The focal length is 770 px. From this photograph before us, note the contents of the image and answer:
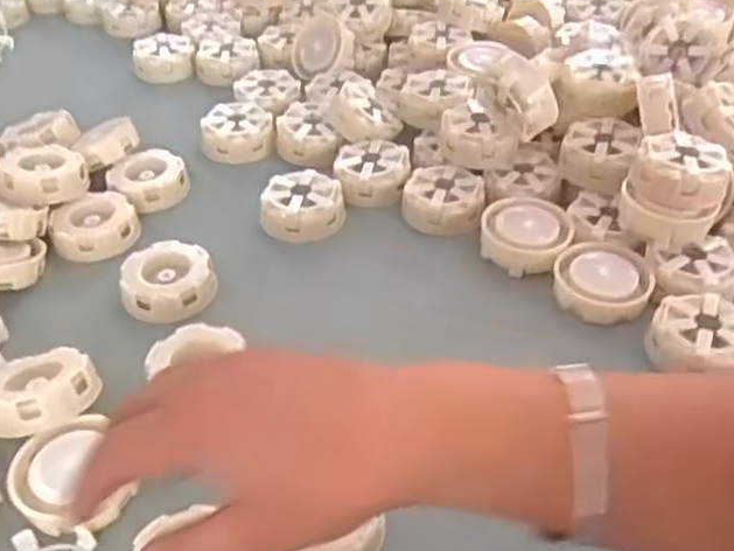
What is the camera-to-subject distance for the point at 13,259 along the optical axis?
19.99 inches

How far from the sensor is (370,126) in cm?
61.3

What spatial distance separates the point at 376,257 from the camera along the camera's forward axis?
564 millimetres

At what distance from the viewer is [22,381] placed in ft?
1.41

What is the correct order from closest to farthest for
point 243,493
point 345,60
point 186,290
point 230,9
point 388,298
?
point 243,493
point 186,290
point 388,298
point 345,60
point 230,9

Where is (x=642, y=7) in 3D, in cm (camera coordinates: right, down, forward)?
(24.1, -23.4, 67.0)

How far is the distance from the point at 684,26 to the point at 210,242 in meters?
0.41

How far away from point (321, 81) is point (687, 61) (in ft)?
1.00

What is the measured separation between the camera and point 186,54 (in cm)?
72.7

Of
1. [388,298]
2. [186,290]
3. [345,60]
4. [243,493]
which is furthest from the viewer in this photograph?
[345,60]

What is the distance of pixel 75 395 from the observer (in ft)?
1.37

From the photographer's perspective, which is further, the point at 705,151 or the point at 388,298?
the point at 388,298

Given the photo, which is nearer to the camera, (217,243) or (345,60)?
(217,243)

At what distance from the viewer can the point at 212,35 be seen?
2.440 feet

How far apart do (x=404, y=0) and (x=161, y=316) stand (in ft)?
1.50

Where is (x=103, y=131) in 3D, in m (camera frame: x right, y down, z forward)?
(-0.206, -0.113, 0.602)

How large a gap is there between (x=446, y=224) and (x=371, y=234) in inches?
2.19

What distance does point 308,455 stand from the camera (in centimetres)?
27.9

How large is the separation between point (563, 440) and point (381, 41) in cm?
55.0

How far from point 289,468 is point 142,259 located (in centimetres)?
27.5

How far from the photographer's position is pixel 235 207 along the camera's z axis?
594mm

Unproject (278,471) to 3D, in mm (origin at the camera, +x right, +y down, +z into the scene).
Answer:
(-32, 71, 279)

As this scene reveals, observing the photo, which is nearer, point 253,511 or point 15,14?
point 253,511
